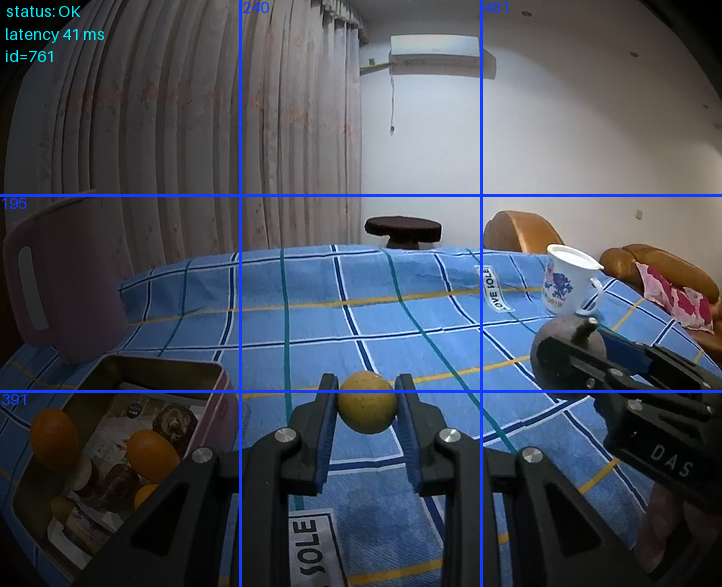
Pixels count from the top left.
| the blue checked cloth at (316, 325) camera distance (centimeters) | 33 |
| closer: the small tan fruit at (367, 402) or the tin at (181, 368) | small tan fruit |
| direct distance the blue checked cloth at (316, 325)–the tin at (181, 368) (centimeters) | 17 |
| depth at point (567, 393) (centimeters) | 12 |
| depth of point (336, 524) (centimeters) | 13 |
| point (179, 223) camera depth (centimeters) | 93 |
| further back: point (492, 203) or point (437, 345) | point (492, 203) |
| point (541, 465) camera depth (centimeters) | 6 |
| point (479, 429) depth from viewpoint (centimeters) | 19 |
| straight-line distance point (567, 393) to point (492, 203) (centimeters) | 254 |
